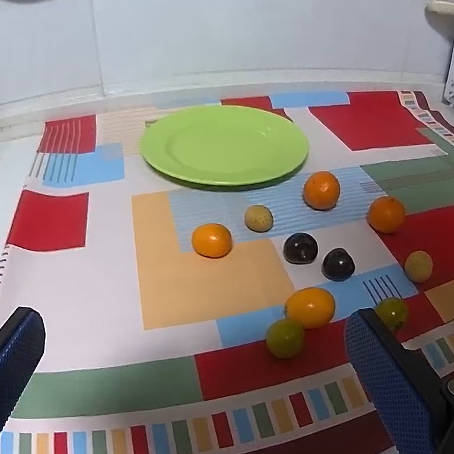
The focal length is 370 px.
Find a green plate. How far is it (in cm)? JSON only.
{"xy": [216, 145], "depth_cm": 48.6}
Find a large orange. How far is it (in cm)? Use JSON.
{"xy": [322, 188], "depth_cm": 35.8}
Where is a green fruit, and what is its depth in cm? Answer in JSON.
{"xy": [286, 336], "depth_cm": 23.6}
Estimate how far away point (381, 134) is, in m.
0.522
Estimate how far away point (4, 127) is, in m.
0.548
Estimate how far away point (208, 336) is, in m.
0.262
